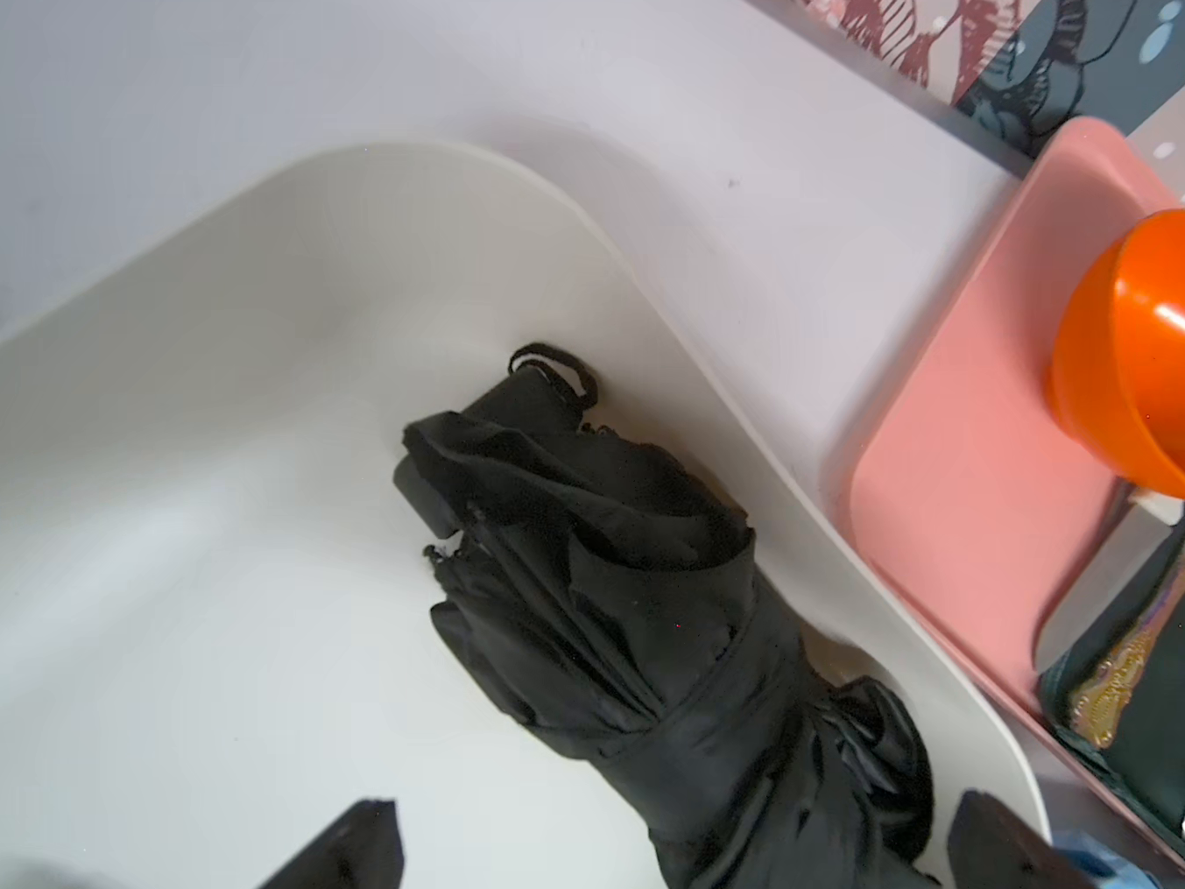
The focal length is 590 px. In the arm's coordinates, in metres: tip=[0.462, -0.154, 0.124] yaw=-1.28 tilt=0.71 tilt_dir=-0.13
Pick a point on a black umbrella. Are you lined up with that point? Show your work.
Black umbrella: pixel (614, 621)
Going straight down, the gripper lands at: (603, 743)
Gap right in the picture ≈ 0.000 m
Gap up in the picture ≈ 0.028 m
Picture right, in the arm's axes = (cos(yaw), sin(yaw)) = (cos(-1.28), sin(-1.28)) = (0.287, -0.958)
Picture up, in the arm's axes = (-sin(yaw), cos(yaw)) = (0.958, 0.287)
Move = gap right * picture right + gap up * picture up = 0.000 * (0.287, -0.958) + 0.028 * (0.958, 0.287) = (0.027, 0.008) m
Target = tip + move = (0.462, -0.154) + (0.027, 0.008) = (0.489, -0.146) m
Length of the move = sqrt(0.027^2 + 0.008^2) = 0.028 m
Lined up (within 0.02 m)? 0.028 >= 0.02, so no
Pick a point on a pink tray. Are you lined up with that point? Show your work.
Pink tray: pixel (976, 497)
Going straight down, the gripper lands at: (603, 743)
Gap right in the picture ≈ 0.174 m
Gap up in the picture ≈ 0.073 m
Picture right, in the arm's axes = (cos(yaw), sin(yaw)) = (cos(-1.28), sin(-1.28)) = (0.287, -0.958)
Picture up, in the arm's axes = (-sin(yaw), cos(yaw)) = (0.958, 0.287)
Move = gap right * picture right + gap up * picture up = 0.174 * (0.287, -0.958) + 0.073 * (0.958, 0.287) = (0.120, -0.146) m
Target = tip + move = (0.462, -0.154) + (0.120, -0.146) = (0.582, -0.300) m
Length of the move = sqrt(0.120^2 + (-0.146)^2) = 0.189 m
Lined up (within 0.02 m)? 0.189 >= 0.02, so no
